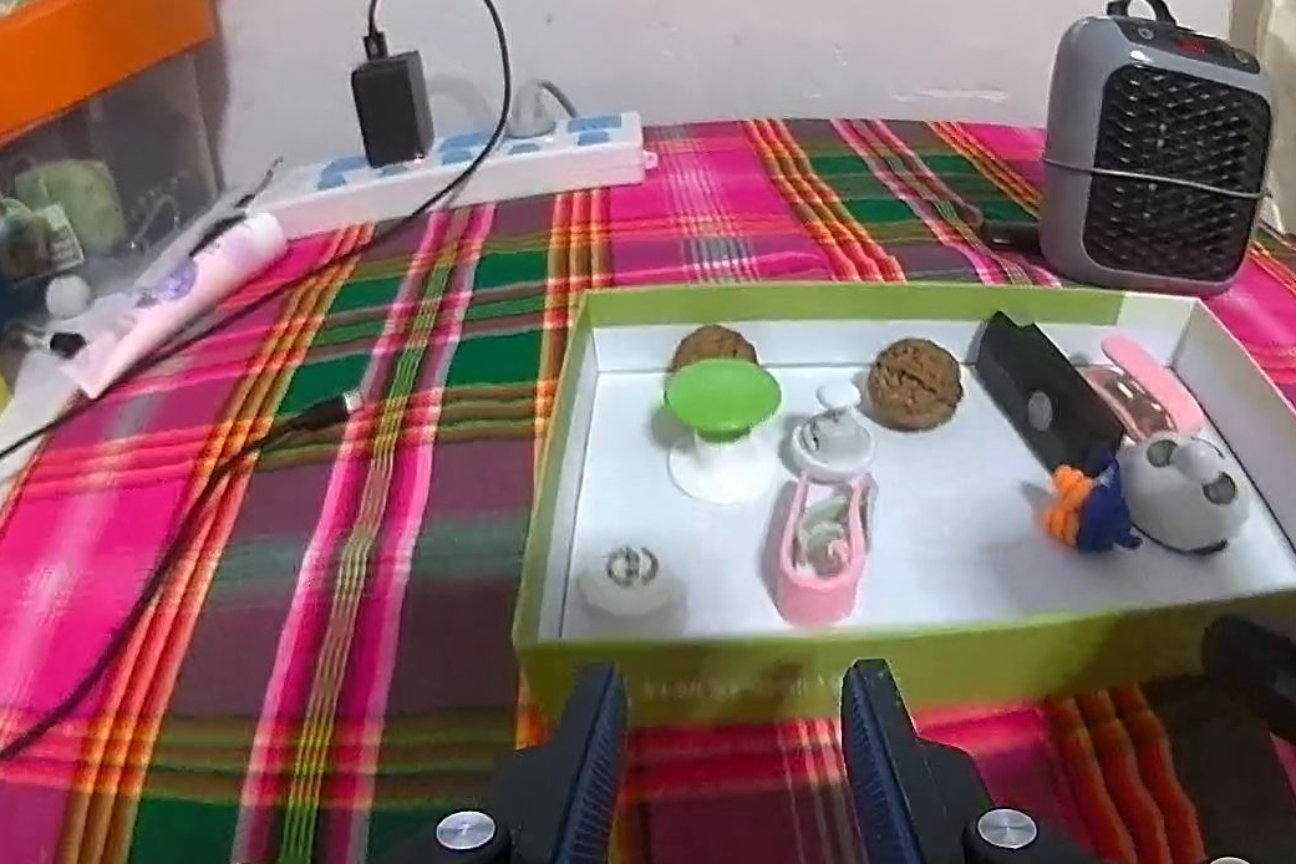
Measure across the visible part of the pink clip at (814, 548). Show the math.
Physical span ≈ 2.2 cm
Endpoints: (778, 544), (866, 554)
Span in pixels = √((866 - 778)² + (554 - 544)²) = 89 px
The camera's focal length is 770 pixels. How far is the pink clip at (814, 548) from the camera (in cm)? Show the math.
Distance from the camera = focal length × physical span / span in pixels = 770 × 2.2 / 89 = 19.0 cm
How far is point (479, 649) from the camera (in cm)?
19.0
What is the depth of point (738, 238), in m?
0.361
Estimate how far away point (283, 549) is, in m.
0.216
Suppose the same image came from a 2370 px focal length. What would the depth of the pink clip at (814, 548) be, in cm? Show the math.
Distance from the camera = focal length × physical span / span in pixels = 2370 × 2.2 / 89 = 58.6 cm
